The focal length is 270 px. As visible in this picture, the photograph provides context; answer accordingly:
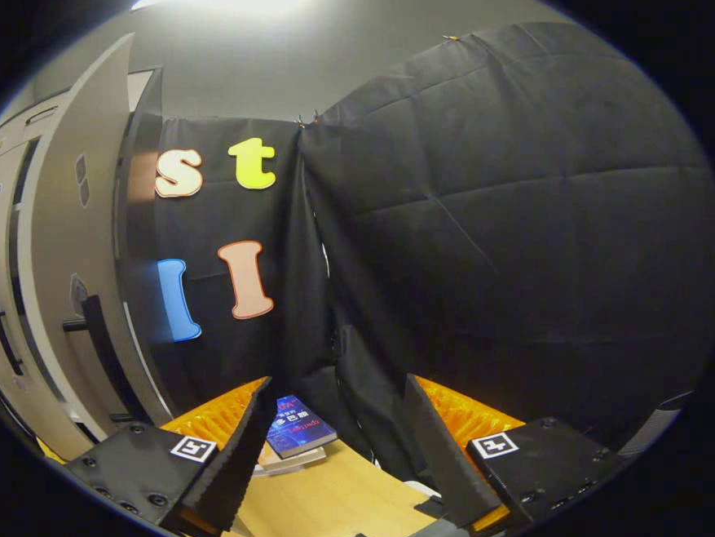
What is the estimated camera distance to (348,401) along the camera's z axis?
1.021 meters

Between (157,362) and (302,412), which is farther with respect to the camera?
(302,412)

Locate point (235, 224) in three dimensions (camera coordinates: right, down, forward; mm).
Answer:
(-449, -185, 879)

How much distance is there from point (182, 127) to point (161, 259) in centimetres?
62.4

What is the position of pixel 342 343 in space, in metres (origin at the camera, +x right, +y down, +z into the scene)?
(-0.059, 0.362, 1.063)

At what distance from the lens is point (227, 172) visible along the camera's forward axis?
865 mm

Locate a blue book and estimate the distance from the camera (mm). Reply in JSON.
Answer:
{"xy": [297, 424], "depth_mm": 578}

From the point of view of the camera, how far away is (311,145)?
1.020 metres

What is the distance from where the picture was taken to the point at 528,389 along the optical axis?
491 mm

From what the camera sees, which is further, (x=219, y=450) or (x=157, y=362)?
(x=157, y=362)

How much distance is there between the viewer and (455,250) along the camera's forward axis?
1.984ft

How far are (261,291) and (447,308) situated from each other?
2.149 ft

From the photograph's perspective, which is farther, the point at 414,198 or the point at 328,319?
the point at 328,319

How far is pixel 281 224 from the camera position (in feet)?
3.311

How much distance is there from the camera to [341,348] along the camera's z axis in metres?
1.062

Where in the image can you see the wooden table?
[337, 503]

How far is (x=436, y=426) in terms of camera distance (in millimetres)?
89

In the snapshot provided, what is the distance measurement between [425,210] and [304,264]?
1.902ft

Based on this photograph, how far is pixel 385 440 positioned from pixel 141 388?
100.8 centimetres
